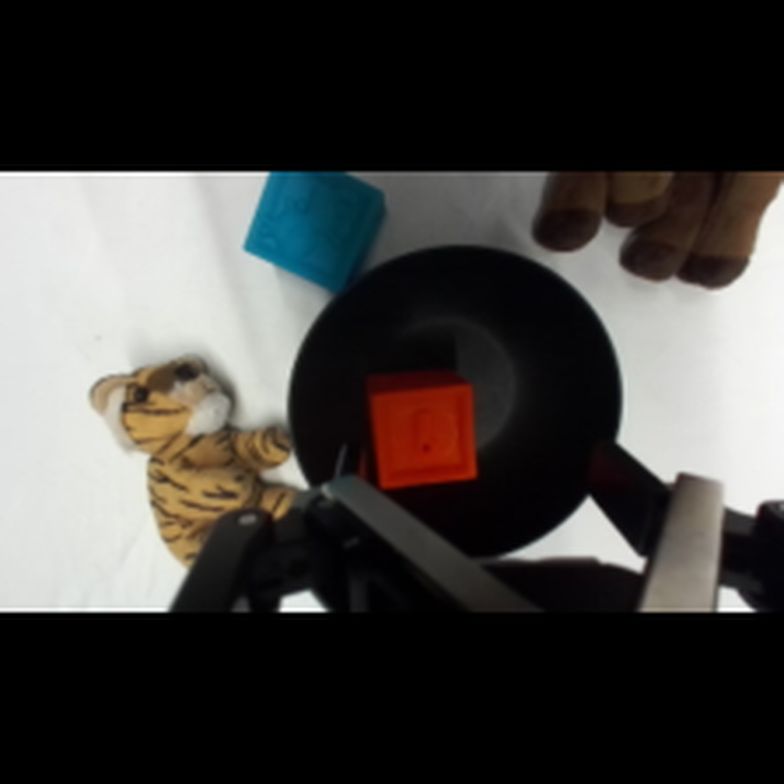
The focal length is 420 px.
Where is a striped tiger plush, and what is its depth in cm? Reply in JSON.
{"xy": [183, 456], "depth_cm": 25.3}
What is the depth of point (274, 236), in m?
0.216
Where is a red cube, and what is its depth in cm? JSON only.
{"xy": [421, 435], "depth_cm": 20.0}
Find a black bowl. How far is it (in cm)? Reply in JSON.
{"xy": [526, 334], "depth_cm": 25.8}
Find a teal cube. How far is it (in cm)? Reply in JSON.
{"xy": [316, 229], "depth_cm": 21.4}
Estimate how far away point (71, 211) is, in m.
0.265
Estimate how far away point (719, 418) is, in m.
0.280
